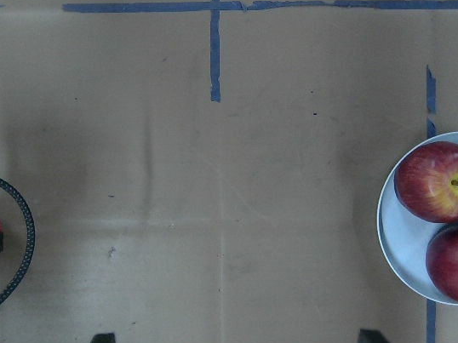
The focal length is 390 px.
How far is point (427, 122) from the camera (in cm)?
42.7
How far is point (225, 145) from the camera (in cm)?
42.5
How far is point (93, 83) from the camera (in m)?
0.42
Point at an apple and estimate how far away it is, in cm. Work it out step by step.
Location: (435, 177)
Edges: (435, 142), (435, 222)
Size in the image = 222 − 142 = 80 px
Physical size ≈ 7.6 cm
Depth = focal length × physical size ÷ size in the image = 390 × 7.6 ÷ 80 = 37.0 cm
